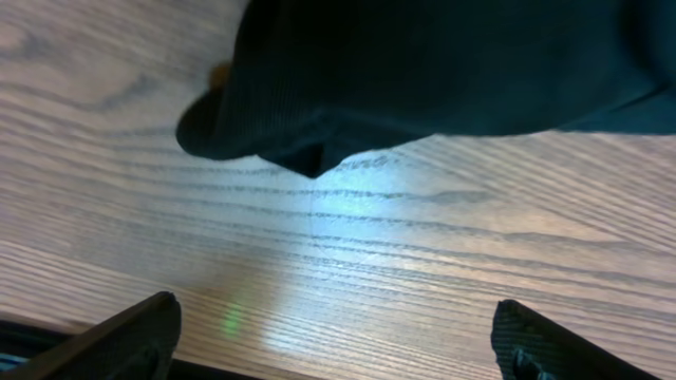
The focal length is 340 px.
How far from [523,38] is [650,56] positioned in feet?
0.128

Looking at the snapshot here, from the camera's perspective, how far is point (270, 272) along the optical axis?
7.20 inches

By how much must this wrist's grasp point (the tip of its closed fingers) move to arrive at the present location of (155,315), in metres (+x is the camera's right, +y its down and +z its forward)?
(-0.044, -0.003, -0.011)

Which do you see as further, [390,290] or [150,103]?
[390,290]

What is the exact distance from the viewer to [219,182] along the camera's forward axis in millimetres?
151

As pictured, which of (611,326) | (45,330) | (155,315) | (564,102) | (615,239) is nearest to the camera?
(155,315)

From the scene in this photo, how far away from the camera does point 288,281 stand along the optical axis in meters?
0.186

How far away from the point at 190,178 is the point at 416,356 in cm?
17.6

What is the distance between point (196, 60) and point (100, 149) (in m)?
0.063

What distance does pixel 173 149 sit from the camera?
142 millimetres

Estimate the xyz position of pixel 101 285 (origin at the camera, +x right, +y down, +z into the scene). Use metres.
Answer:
(-0.139, 0.056, 0.199)

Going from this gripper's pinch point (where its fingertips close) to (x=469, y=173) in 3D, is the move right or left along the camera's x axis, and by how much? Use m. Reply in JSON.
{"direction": "right", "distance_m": 0.054}

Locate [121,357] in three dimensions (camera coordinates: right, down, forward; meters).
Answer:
(-0.046, 0.035, 0.072)

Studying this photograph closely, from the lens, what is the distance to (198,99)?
0.129 m

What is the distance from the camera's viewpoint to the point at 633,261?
0.533ft

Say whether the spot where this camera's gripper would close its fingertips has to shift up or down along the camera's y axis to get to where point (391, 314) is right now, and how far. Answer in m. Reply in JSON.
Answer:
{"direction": "down", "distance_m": 0.037}

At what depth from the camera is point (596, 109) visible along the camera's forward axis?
11.7 centimetres

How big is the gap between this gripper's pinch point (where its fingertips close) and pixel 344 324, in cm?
12.0

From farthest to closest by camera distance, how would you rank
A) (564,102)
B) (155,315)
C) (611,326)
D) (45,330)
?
(45,330) > (611,326) > (564,102) > (155,315)

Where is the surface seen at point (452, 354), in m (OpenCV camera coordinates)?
(0.072, 0.104, 0.218)

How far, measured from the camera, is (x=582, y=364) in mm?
62

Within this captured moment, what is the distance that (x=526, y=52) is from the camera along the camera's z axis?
0.355 feet

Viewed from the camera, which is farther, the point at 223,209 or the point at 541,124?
the point at 223,209

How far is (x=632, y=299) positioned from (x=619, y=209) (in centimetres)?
6.7

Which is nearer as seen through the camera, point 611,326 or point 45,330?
point 611,326

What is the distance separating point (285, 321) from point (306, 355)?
3.9 cm

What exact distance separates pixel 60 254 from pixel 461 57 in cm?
22.0
